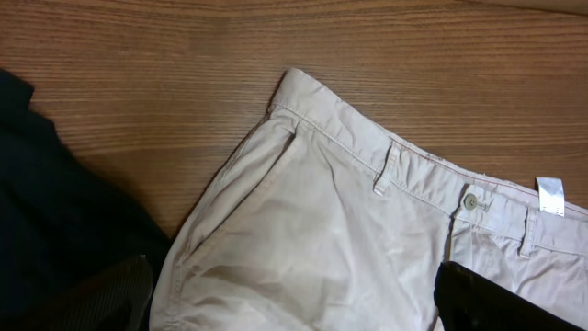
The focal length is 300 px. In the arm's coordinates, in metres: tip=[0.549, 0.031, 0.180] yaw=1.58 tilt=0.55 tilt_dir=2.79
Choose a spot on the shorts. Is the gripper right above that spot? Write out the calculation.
Shorts: pixel (332, 217)
Spot straight below the gripper: (251, 212)
Error right in the picture ≈ 0.079 m
Error up in the picture ≈ -0.005 m
Picture right, in the arm's axes = (cos(yaw), sin(yaw)) = (cos(1.58), sin(1.58)) = (-0.009, 1.000)
Picture up, in the arm's axes = (-sin(yaw), cos(yaw)) = (-1.000, -0.009)
Move = error right × picture right + error up × picture up = 0.079 × (-0.009, 1.000) + (-0.005) × (-1.000, -0.009) = (0.004, 0.079) m
New position = tip + move = (0.549, 0.031) + (0.004, 0.079) = (0.553, 0.110) m
Length of the move = √(0.004² + 0.079²) = 0.079 m
Lined up (within 0.02 m)? 0.079 ≥ 0.02, so no
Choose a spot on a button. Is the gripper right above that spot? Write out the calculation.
Button: pixel (470, 201)
Spot straight below the gripper: (251, 212)
Error right in the picture ≈ 0.238 m
Error up in the picture ≈ 0.010 m
Picture right, in the arm's axes = (cos(yaw), sin(yaw)) = (cos(1.58), sin(1.58)) = (-0.009, 1.000)
Picture up, in the arm's axes = (-sin(yaw), cos(yaw)) = (-1.000, -0.009)
Move = error right × picture right + error up × picture up = 0.238 × (-0.009, 1.000) + 0.010 × (-1.000, -0.009) = (-0.012, 0.238) m
New position = tip + move = (0.549, 0.031) + (-0.012, 0.238) = (0.537, 0.269) m
Length of the move = √((-0.012)² + 0.238²) = 0.238 m
Lined up (within 0.02 m)? 0.238 ≥ 0.02, so no
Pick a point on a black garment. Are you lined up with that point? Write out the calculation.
Black garment: pixel (76, 225)
Spot straight below the gripper: (251, 212)
Error right in the picture ≈ -0.138 m
Error up in the picture ≈ -0.008 m
Picture right, in the arm's axes = (cos(yaw), sin(yaw)) = (cos(1.58), sin(1.58)) = (-0.009, 1.000)
Picture up, in the arm's axes = (-sin(yaw), cos(yaw)) = (-1.000, -0.009)
Move = error right × picture right + error up × picture up = -0.138 × (-0.009, 1.000) + (-0.008) × (-1.000, -0.009) = (0.009, -0.138) m
New position = tip + move = (0.549, 0.031) + (0.009, -0.138) = (0.558, -0.107) m
Length of the move = √(0.009² + (-0.138)²) = 0.138 m
Lined up (within 0.02 m)? 0.138 ≥ 0.02, so no
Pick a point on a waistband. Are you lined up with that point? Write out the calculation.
Waistband: pixel (439, 183)
Spot straight below the gripper: (251, 212)
Error right in the picture ≈ 0.199 m
Error up in the picture ≈ 0.030 m
Picture right, in the arm's axes = (cos(yaw), sin(yaw)) = (cos(1.58), sin(1.58)) = (-0.009, 1.000)
Picture up, in the arm's axes = (-sin(yaw), cos(yaw)) = (-1.000, -0.009)
Move = error right × picture right + error up × picture up = 0.199 × (-0.009, 1.000) + 0.030 × (-1.000, -0.009) = (-0.032, 0.199) m
New position = tip + move = (0.549, 0.031) + (-0.032, 0.199) = (0.517, 0.230) m
Length of the move = √((-0.032)² + 0.199²) = 0.202 m
Lined up (within 0.02 m)? 0.202 ≥ 0.02, so no
